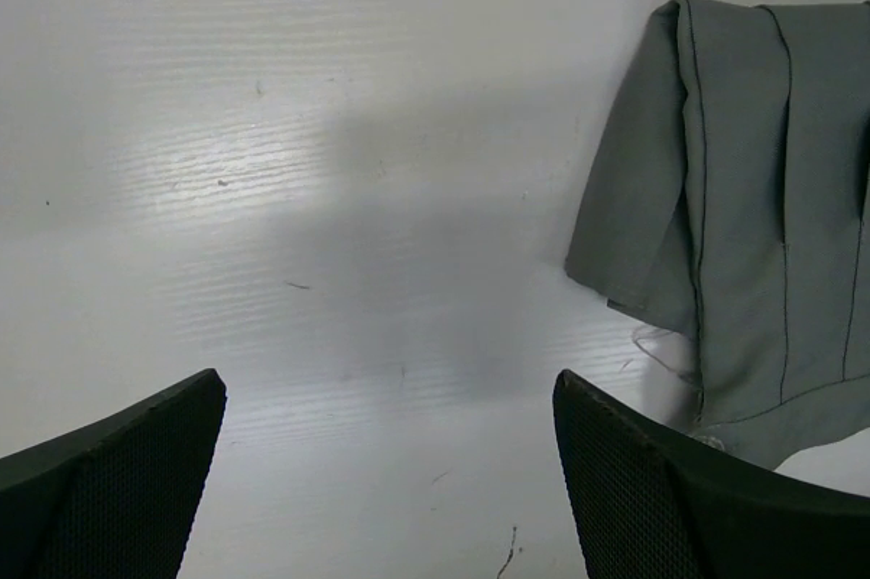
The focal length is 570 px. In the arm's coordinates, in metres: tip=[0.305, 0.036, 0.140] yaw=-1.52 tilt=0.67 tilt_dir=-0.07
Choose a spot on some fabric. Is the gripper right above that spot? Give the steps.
Fabric: pixel (720, 236)
Going straight down, the gripper lands at: (370, 291)
Offset right in the image ≈ 0.165 m
Offset up in the image ≈ 0.029 m
Image right, in the arm's axes = (cos(yaw), sin(yaw)) = (cos(-1.52), sin(-1.52)) = (0.051, -0.999)
Image up, in the arm's axes = (-sin(yaw), cos(yaw)) = (0.999, 0.051)
Move = offset right × image right + offset up × image up = 0.165 × (0.051, -0.999) + 0.029 × (0.999, 0.051) = (0.037, -0.163) m
New position = tip + move = (0.305, 0.036) + (0.037, -0.163) = (0.342, -0.127) m
Distance to move = √(0.037² + (-0.163)²) = 0.167 m
Lined up (within 0.02 m)? 0.167 ≥ 0.02, so no
